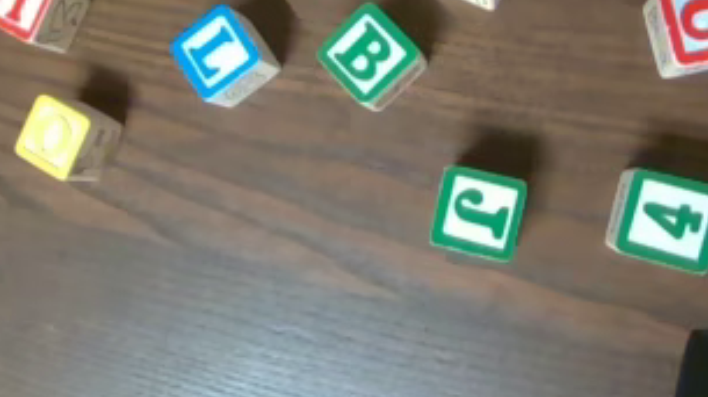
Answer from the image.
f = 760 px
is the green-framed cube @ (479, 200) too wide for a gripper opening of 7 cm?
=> No.
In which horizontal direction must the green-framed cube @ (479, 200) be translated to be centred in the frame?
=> Left.
